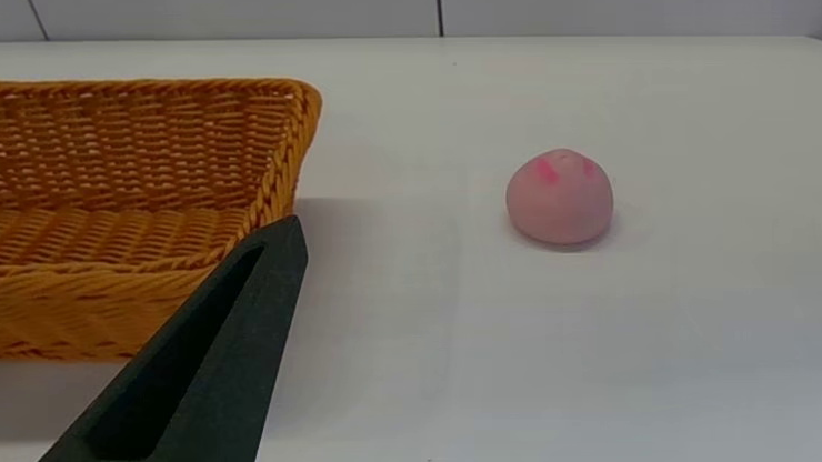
**Does the peach have a width larger than 3.5 cm?**
yes

**Depth estimate for the basket, please. (in cm) Tell me briefly.**
The distance between the lens and the basket is 30 cm.

**How far from the camera would you say the peach is? (in cm) Tell me briefly.**
Relative to the camera, the peach sits at a depth of 40 cm.

